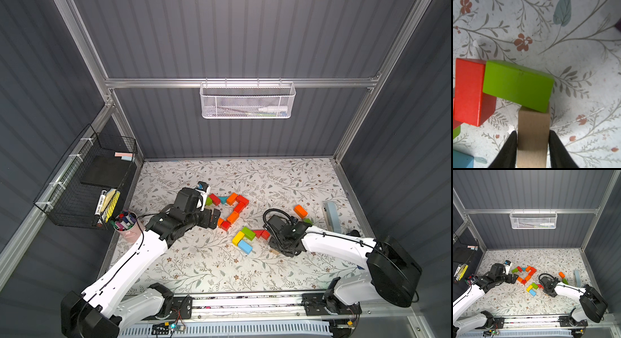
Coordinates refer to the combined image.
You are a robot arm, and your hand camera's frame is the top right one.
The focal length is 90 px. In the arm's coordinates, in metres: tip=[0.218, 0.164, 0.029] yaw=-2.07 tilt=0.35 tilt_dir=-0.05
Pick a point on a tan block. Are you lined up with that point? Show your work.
Tan block: pixel (533, 130)
Spot straight below the gripper: (534, 136)
Gap right in the picture ~ 0.000 m
Gap up in the picture ~ 0.012 m
Picture right, in the arm's axes = (cos(yaw), sin(yaw)) = (cos(-2.07), sin(-2.07)) = (-0.479, -0.878)
Picture up, in the arm's axes = (-sin(yaw), cos(yaw)) = (0.878, -0.479)
Move = gap right * picture right + gap up * picture up = 0.000 * (-0.479, -0.878) + 0.012 * (0.878, -0.479) = (0.011, -0.006) m
Goal = tip + move = (0.218, 0.164) + (0.011, -0.006) = (0.229, 0.158) m
Length of the move = sqrt(0.011**2 + (-0.006)**2) = 0.013 m
Lined up (within 0.02 m)? 0.013 < 0.02, so yes
